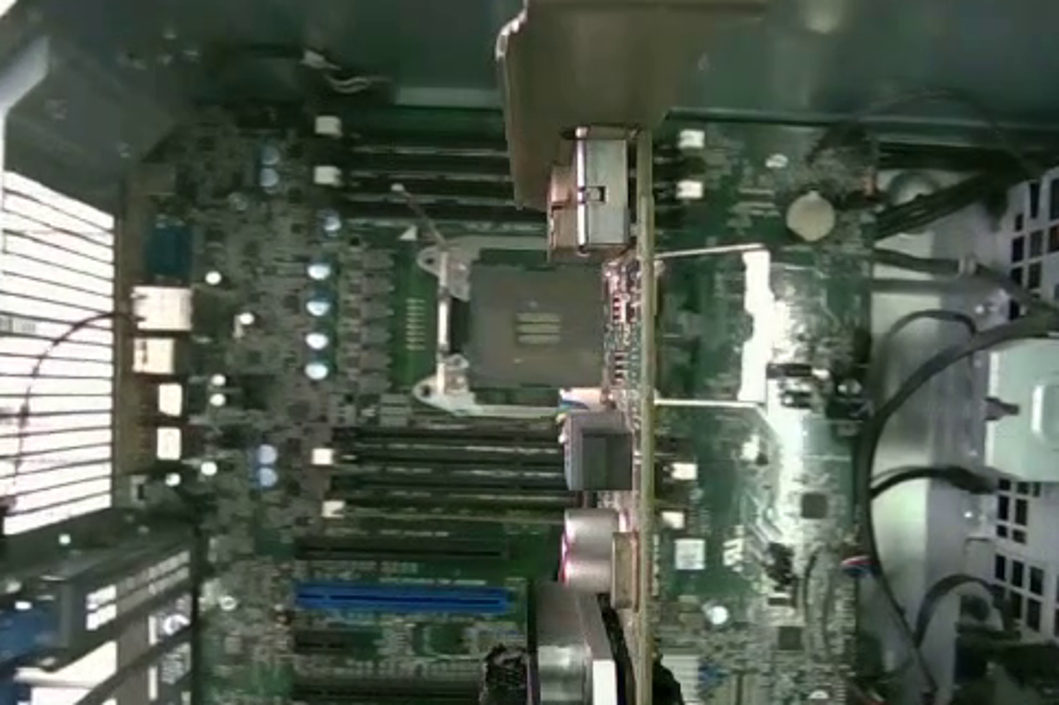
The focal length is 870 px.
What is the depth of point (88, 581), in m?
0.276
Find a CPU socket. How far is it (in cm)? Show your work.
Pixel: (508, 325)
Endpoints: (506, 417), (512, 240)
Apparent size = √((512 - 506)² + (417 - 240)²) = 177 px
True size ≈ 7.5 cm
Distance = focal length × true size / apparent size = 870 × 7.5 / 177 = 36.9 cm
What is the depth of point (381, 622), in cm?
37.0
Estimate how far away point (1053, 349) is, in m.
0.288
